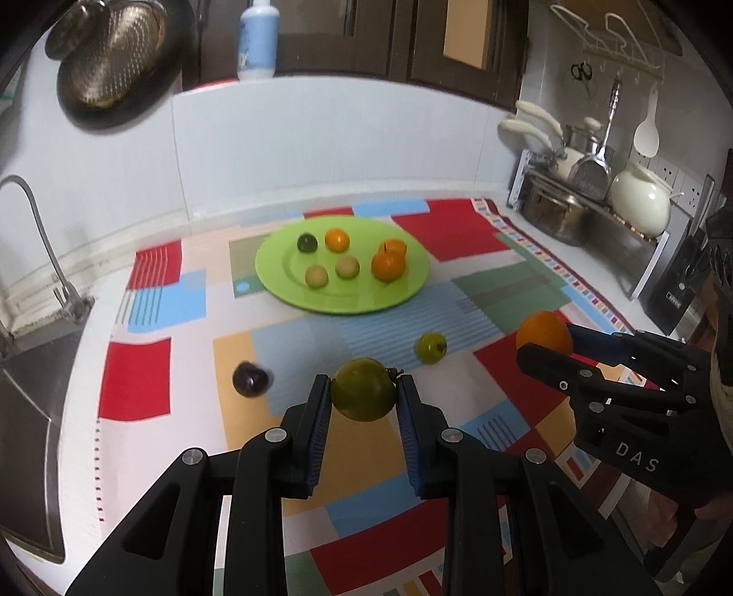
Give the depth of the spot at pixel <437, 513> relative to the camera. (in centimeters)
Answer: about 15 centimeters
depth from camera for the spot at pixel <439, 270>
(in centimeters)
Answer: about 37 centimeters
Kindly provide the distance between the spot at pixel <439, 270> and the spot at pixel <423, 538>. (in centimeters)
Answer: about 31 centimeters
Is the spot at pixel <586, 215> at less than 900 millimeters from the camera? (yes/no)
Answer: yes
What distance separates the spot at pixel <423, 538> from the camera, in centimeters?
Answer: about 14 centimeters
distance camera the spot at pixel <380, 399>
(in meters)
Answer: about 0.11 meters
